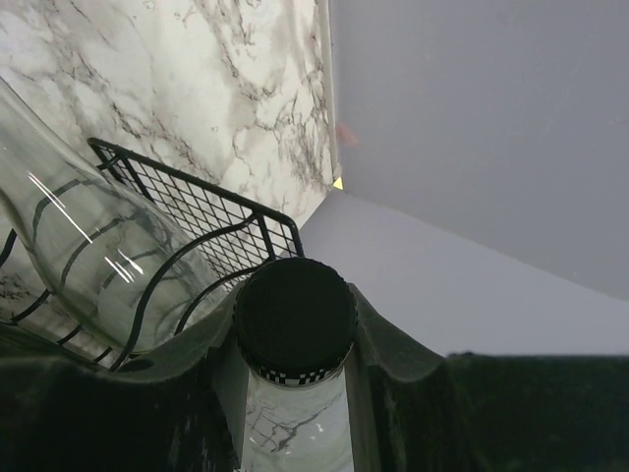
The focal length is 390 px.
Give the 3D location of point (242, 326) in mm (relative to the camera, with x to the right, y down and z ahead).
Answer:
(-20, 23, 102)

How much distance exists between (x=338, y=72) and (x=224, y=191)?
31.6 centimetres

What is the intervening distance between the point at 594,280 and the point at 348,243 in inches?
12.37

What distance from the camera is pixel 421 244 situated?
0.547m

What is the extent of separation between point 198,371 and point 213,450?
0.022 metres

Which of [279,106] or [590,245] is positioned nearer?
[279,106]

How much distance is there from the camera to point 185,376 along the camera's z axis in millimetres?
66

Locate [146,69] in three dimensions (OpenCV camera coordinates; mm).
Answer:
(-109, -109, 245)

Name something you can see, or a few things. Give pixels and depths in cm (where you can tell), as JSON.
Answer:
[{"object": "black screw cap", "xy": [295, 310], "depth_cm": 10.5}, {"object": "wine bottle", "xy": [295, 425]}, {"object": "wine rack", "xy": [197, 211], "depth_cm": 34.2}]

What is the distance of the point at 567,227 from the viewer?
1.438 ft

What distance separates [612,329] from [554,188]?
19.3 cm

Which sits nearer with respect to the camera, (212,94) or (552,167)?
(212,94)

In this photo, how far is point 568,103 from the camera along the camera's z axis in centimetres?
34.0

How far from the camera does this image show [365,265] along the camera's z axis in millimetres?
536

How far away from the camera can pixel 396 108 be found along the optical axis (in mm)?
447

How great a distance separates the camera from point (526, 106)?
36.3cm

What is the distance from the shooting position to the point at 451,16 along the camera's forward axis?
0.340 metres

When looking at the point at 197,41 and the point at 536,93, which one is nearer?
the point at 197,41
